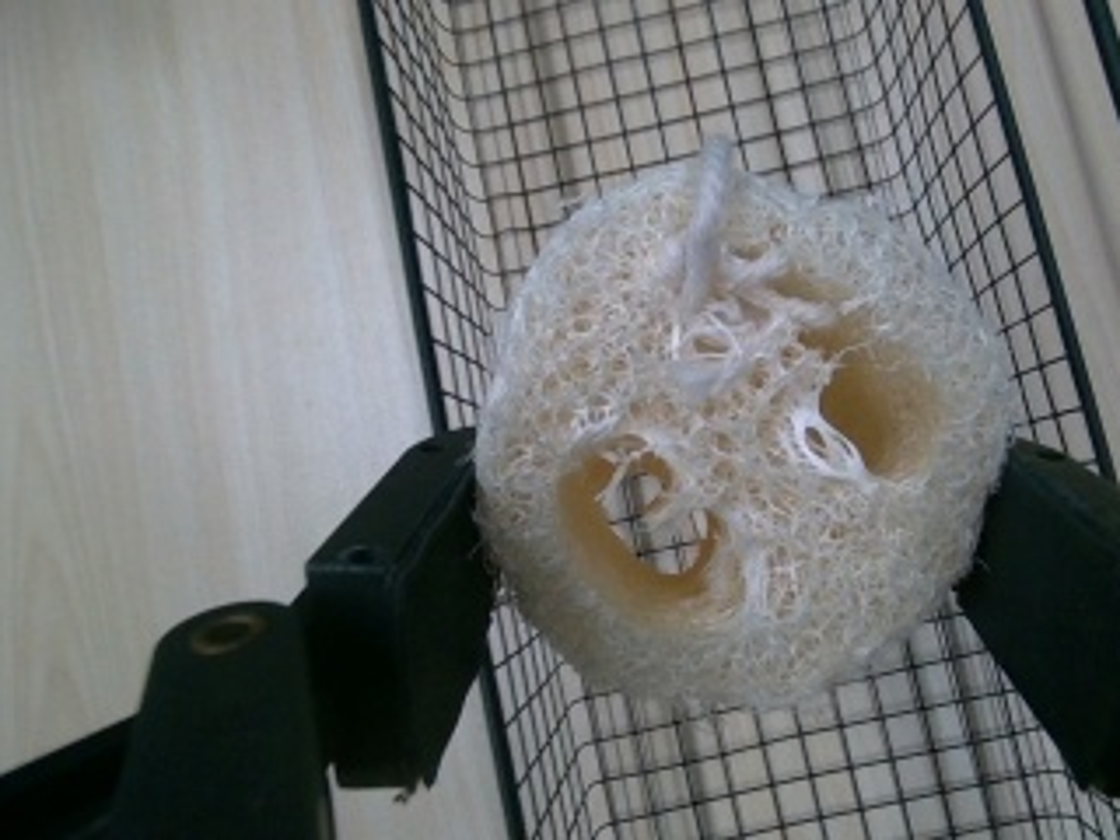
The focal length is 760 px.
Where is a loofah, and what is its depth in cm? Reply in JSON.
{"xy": [754, 365], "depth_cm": 6.9}
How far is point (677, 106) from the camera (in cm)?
26.4
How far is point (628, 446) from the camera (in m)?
0.072
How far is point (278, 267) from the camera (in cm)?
26.7
